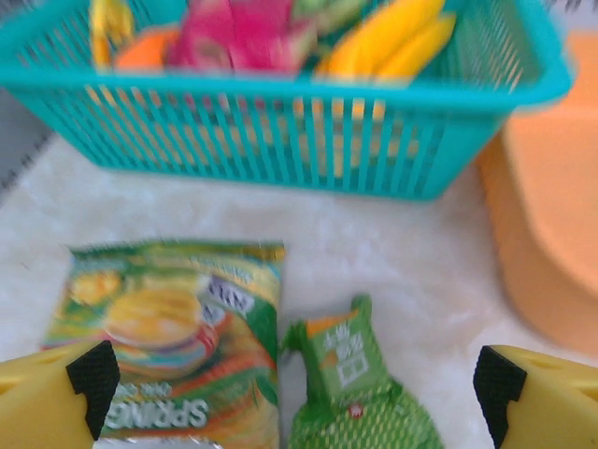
Ranking point column 333, row 125 and point column 376, row 242 by depth, the farther comes out as point column 376, row 242.
The nearer to the camera, of the snack packets at pixel column 177, row 337 and point column 295, row 234, is the snack packets at pixel column 177, row 337.
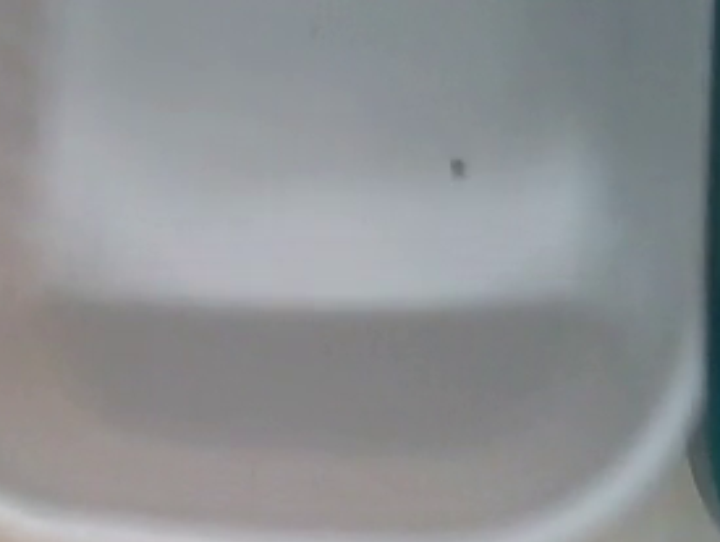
Ranking point column 697, row 132 and point column 171, row 239 by depth, the farther comes out as point column 171, row 239.
The nearer to the camera, of point column 538, row 195 and point column 679, row 119, is point column 679, row 119.
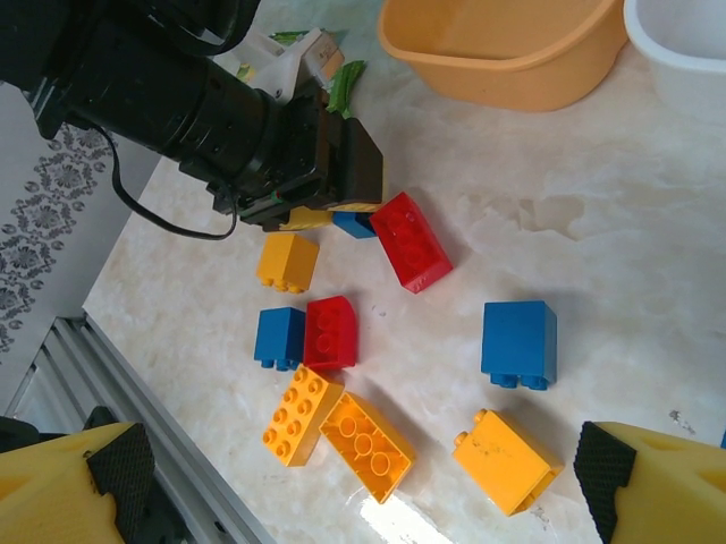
Ranking point column 652, row 180 and point column 81, row 71 by depth, the farther comes out as point column 652, row 180.
The nearer to the camera, of point column 243, row 368 and the blue lego at pixel column 520, row 342, is the blue lego at pixel column 520, row 342.
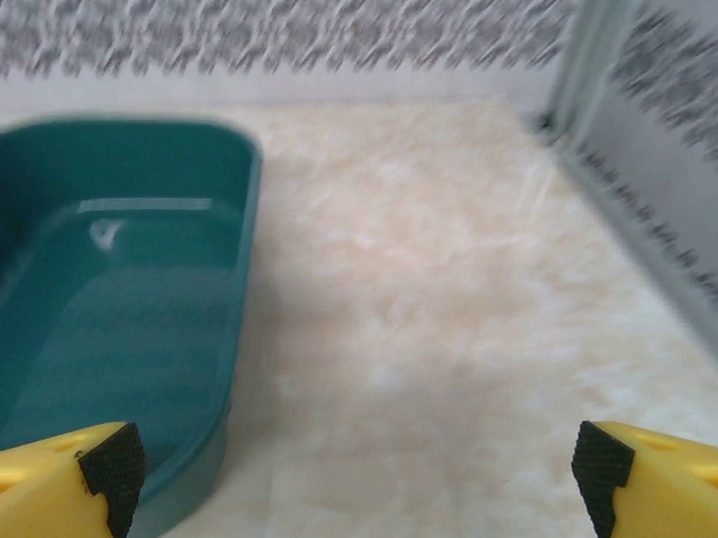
Ranking the teal tray at pixel column 119, row 305 and point column 527, row 176 by depth, the farther comes out as point column 527, row 176.
The nearer to the camera, of point column 627, row 360 and point column 196, row 176, is point column 627, row 360.
